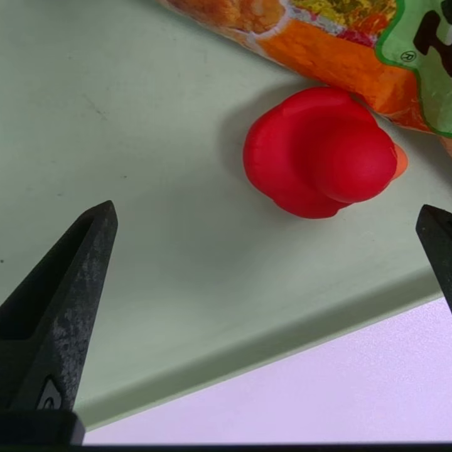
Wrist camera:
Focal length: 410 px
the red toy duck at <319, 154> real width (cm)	4.4
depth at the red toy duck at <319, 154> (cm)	12.8
